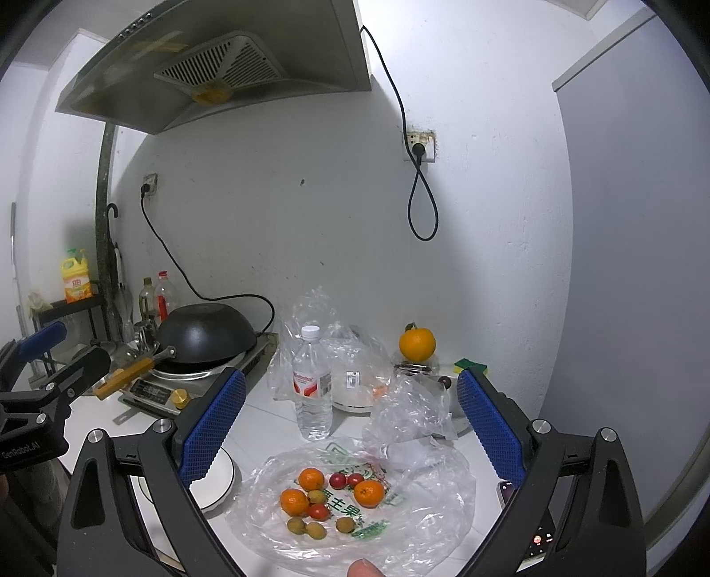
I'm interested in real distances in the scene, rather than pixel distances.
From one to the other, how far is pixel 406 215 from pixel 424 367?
1.368ft

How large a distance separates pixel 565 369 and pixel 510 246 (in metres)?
0.38

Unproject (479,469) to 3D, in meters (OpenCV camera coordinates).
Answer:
(0.229, 0.318, 0.368)

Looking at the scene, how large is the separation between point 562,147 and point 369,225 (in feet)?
2.30

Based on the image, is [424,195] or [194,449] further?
[424,195]

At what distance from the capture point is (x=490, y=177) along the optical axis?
0.65m

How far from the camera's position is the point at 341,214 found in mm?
740

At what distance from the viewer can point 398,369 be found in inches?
26.01

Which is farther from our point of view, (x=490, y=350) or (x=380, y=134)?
(x=490, y=350)

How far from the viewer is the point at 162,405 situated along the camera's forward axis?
16.59 inches

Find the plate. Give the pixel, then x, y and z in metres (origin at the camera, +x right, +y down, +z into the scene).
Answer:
(218, 482), at (-0.216, 0.312, 0.323)

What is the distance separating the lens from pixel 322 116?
27.11 inches

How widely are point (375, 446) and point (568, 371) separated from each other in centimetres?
48.6

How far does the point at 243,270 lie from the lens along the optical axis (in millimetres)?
817

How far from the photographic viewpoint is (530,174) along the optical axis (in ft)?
2.06

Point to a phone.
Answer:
(541, 539)

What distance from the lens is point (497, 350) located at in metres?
0.74

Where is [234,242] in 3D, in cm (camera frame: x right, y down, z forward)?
(-36.9, -15.1, 80.4)

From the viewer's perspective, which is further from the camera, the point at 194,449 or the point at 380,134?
the point at 380,134

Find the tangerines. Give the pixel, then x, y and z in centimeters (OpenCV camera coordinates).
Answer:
[312,480], at (-5.9, 28.7, 33.7)
